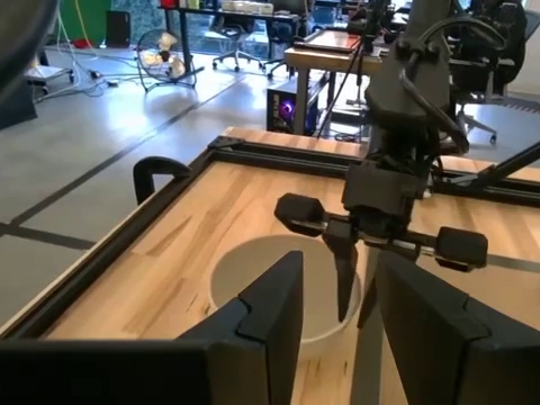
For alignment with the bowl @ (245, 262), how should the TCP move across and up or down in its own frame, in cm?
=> 7.8 left / 13.2 down
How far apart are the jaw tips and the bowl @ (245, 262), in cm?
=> 28.9
